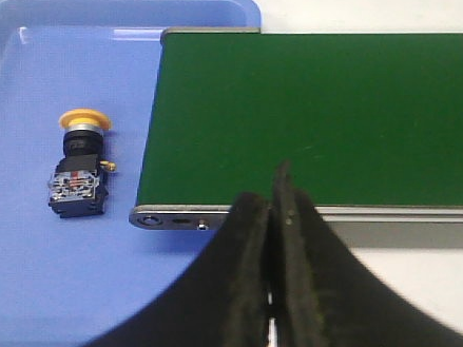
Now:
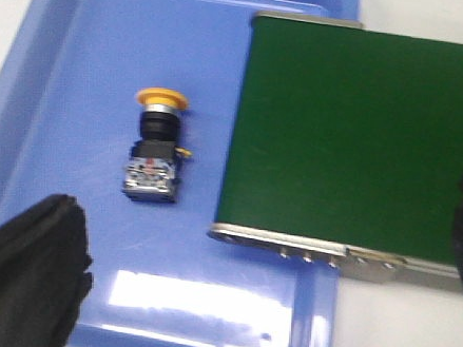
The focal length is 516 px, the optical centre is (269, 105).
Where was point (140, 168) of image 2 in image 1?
[65, 181]
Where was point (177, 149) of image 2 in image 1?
[101, 161]
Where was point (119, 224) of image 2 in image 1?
[50, 239]
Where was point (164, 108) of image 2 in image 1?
[86, 126]
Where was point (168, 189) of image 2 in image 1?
[93, 196]
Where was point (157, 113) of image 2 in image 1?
[79, 131]
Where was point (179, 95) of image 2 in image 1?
[101, 114]
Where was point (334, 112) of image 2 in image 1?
[240, 102]
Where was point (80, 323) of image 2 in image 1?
[15, 337]
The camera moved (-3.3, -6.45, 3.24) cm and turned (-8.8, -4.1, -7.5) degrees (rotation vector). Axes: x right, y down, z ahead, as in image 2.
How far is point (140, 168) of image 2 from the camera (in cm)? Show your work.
In image 1: (65, 181)
Lens distortion: small
Corrected for the turn = (65, 181) rotated by (8.8, 4.1, 7.5) degrees = (105, 77)
Shift in y = 77 - 168 = -91 px
Pixels from centre = 77 - 105 = -28 px
Depth = (focal length · move down - pixels from centre · move ahead) / shift = (516 · (-6.45) - (-28) · 3.24) / (-91) = (-3328.2 - (-90.72)) / (-91) = -3237.48 / (-91) = 35.6 cm
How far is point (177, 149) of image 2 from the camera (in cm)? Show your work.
In image 1: (101, 161)
Lens distortion: small
Corrected for the turn = (101, 161) rotated by (8.8, 4.1, 7.5) degrees = (141, 62)
Shift in y = 62 - 149 = -87 px
Pixels from centre = 62 - 105 = -43 px
Depth = (focal length · move down - pixels from centre · move ahead) / shift = (516 · (-6.45) - (-43) · 3.24) / (-87) = (-3328.2 - (-139.32)) / (-87) = -3188.88 / (-87) = 36.7 cm
